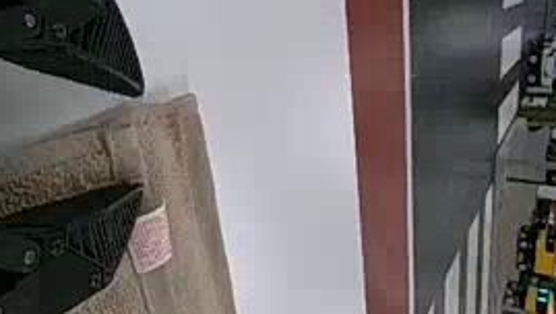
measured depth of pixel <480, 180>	5.19 metres
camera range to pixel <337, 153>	0.38 metres
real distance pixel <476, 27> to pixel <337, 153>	4.60 metres
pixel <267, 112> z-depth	0.29 metres
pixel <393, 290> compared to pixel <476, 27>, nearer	pixel <393, 290>
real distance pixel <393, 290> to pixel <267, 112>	3.04 metres
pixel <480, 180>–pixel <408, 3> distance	3.15 metres
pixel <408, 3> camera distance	2.75 metres
